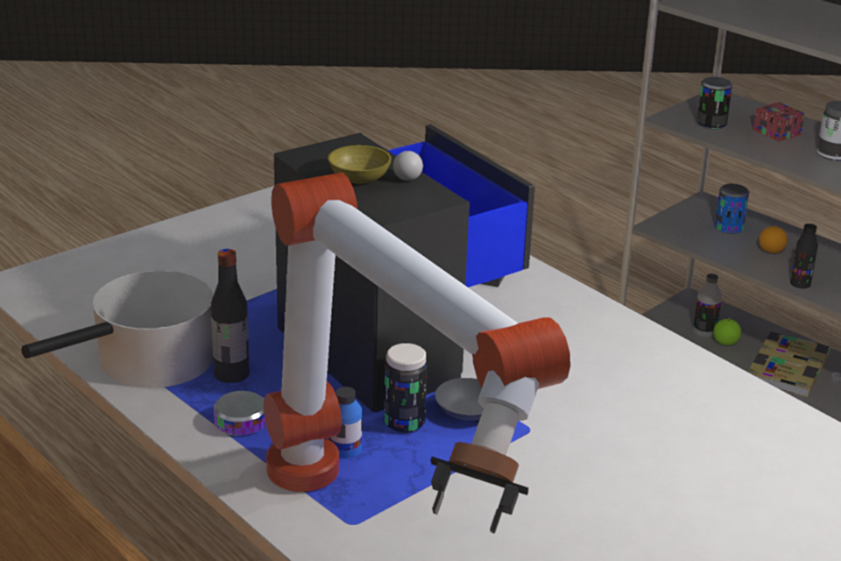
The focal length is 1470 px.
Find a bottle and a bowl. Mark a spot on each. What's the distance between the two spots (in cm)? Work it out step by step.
Bottle: pixel (229, 323), depth ~ 240.1 cm
Bowl: pixel (460, 398), depth ~ 242.6 cm
Difference across the image ~ 39.8 cm
Depth difference = 242.6 - 240.1 = 2.5 cm
Straight-line distance = sqrt(difference across the image**2 + depth difference**2) = sqrt(39.8**2 + 2.5**2) = 39.9 cm
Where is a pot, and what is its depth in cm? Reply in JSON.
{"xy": [146, 347], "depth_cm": 239.7}
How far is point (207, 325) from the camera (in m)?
2.453
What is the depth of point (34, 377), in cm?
360.4
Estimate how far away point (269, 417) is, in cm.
219.4
